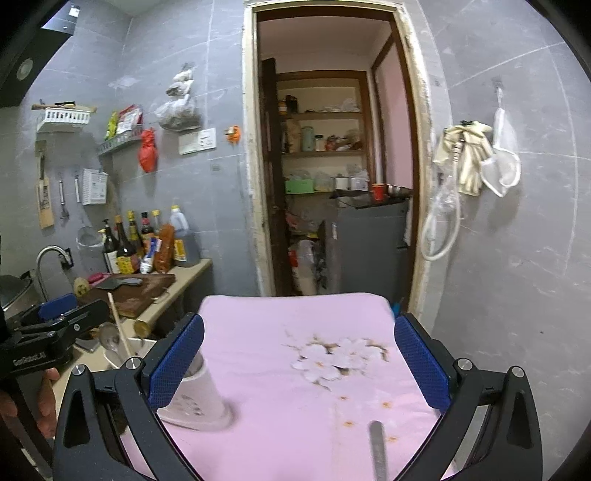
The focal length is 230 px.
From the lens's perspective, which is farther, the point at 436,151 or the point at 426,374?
the point at 436,151

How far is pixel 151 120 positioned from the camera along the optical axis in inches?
29.53

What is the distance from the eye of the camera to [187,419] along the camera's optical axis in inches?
9.16

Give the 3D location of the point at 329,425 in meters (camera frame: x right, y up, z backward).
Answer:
(0.047, -0.253, -0.254)

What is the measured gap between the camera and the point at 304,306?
1.835ft

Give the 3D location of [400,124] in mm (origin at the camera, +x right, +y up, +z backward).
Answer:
(714, 860, -1278)

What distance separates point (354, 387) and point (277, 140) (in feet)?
5.423

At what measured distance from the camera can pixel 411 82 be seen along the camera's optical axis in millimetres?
692

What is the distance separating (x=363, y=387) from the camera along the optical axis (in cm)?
31.4

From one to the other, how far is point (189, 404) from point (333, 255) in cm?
131.8

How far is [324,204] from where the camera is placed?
207.8 centimetres

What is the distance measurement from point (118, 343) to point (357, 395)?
390 mm

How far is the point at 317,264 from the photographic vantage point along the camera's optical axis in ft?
6.333

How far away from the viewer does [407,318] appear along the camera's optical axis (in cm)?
9.8

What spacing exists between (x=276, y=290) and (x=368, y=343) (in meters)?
0.701

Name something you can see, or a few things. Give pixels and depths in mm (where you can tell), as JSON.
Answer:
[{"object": "pink-clothed bench", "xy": [295, 326], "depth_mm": 500}, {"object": "lone metal handle", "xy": [377, 447]}]

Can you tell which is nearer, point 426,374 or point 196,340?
point 426,374

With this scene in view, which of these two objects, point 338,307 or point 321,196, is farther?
point 321,196
